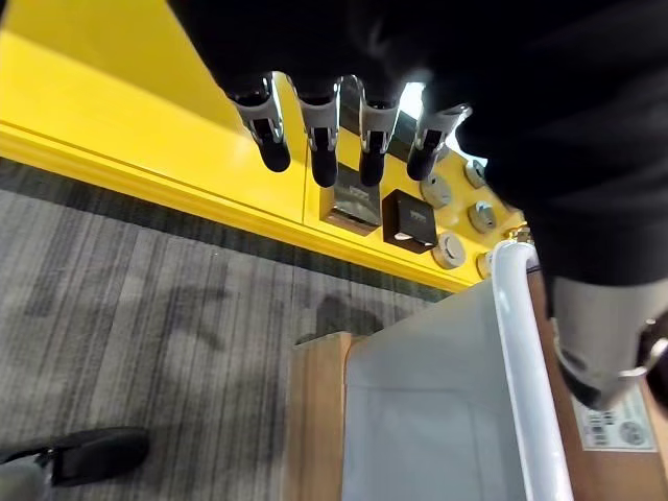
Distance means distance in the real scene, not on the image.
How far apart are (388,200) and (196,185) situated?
0.360 m

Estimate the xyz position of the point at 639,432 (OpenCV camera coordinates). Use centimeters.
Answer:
(21.3, 11.6, 23.1)

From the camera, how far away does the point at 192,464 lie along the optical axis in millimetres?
501

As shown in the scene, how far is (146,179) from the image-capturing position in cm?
42.8

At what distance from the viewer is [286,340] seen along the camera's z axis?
64.3 cm

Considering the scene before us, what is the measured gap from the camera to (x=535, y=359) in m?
0.275

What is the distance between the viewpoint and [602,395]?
0.310ft

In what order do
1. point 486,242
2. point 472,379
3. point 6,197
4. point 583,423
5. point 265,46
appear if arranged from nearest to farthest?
point 265,46 → point 583,423 → point 472,379 → point 6,197 → point 486,242

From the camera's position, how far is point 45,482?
1.330 ft

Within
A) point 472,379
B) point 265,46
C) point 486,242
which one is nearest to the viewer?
point 265,46

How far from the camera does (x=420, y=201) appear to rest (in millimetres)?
664

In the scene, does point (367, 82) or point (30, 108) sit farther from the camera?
point (30, 108)

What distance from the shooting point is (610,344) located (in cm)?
7.6

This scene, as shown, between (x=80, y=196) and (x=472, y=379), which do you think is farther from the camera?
(x=80, y=196)

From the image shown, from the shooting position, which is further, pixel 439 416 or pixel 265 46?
pixel 439 416

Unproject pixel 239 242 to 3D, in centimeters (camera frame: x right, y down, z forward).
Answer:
(-20.5, -5.5, 66.0)

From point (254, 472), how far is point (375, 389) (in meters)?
0.262

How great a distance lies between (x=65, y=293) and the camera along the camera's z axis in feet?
1.593

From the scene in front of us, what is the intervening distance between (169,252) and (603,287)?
632 mm

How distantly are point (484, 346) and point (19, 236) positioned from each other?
2.126ft

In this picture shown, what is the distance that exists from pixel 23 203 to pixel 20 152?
0.159m

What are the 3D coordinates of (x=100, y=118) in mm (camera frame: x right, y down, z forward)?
(-291, -184, 397)

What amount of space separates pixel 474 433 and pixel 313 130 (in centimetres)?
30.7
